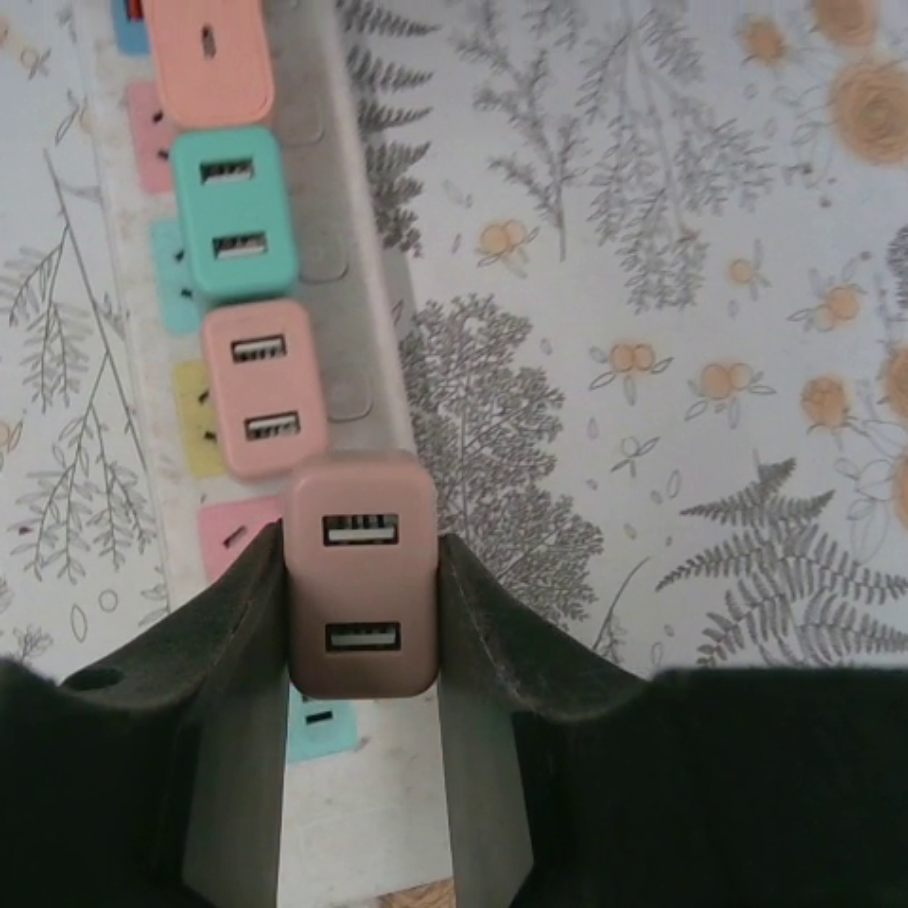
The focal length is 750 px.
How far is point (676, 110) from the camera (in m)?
0.274
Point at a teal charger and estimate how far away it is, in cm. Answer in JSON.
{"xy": [231, 193], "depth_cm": 17.2}
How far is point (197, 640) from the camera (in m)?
0.088
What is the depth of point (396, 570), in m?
0.122
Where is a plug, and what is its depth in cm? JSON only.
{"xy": [362, 547], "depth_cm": 12.2}
